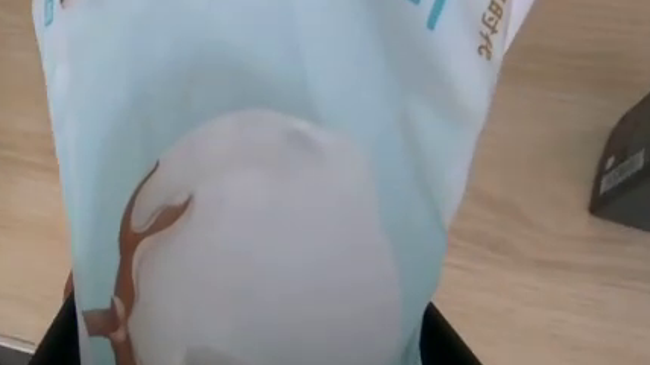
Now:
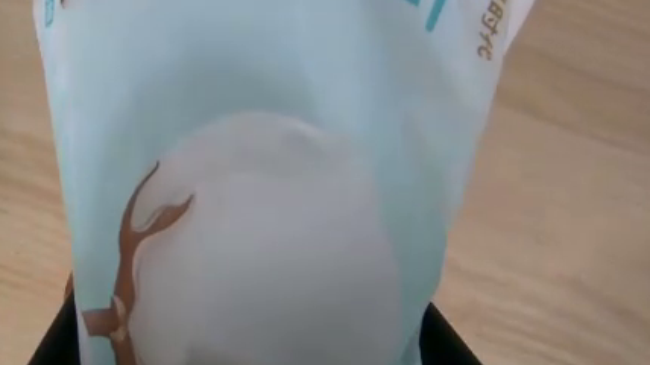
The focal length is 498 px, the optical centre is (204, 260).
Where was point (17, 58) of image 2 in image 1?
[20, 81]
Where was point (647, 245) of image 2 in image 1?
[516, 147]
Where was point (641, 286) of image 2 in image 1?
[515, 178]
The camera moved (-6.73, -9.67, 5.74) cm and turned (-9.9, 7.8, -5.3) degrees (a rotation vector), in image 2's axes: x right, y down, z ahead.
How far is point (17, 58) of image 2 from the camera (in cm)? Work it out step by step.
In image 1: (20, 81)
Lens distortion: small
Corrected for the turn = (20, 81) rotated by (9.9, -7.8, 5.3) degrees = (-58, -63)
Shift in y = -63 − 58 = -121 px
Pixels from centre = -63 − 260 = -323 px
Depth = (focal length × move down − pixels from centre × move ahead) / shift = (498 × (-9.67) − (-323) × 5.74) / (-121) = (-4815.66 − (-1854.02)) / (-121) = -2961.64 / (-121) = 24.5 cm
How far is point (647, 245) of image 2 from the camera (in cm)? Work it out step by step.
In image 1: (516, 147)
Lens distortion: small
Corrected for the turn = (516, 147) rotated by (9.9, -7.8, 5.3) degrees = (453, 90)
Shift in x = 453 − 647 = -194 px
Pixels from centre = 453 − 204 = 249 px
Depth = (focal length × move right − pixels from centre × move ahead) / shift = (498 × (-6.73) − 249 × 5.74) / (-194) = (-3351.54 − 1429.26) / (-194) = -4780.8 / (-194) = 24.6 cm
